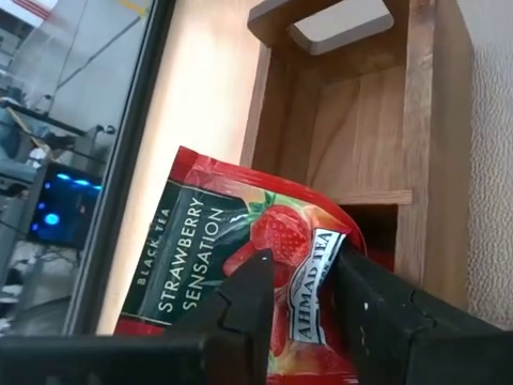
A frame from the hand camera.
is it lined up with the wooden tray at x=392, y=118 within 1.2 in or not No.
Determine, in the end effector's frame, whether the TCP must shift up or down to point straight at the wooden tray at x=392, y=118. Up.
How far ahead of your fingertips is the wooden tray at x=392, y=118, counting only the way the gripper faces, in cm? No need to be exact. About 6 cm.
